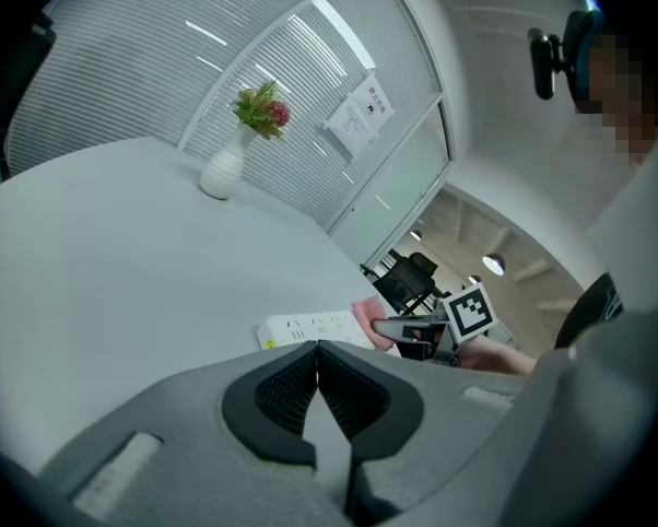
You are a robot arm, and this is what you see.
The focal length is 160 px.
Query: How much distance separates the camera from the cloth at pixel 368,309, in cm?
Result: Roughly 29.9 centimeters
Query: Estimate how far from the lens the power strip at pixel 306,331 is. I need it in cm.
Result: Roughly 18.7 centimeters
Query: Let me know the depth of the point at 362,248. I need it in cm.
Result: Roughly 192.9 centimeters
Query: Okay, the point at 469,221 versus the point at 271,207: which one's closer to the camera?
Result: The point at 271,207
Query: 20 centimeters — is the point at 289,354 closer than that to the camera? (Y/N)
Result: Y
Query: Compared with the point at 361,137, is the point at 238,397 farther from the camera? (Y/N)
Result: N
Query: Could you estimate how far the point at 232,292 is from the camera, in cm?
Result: Roughly 19.1 centimeters
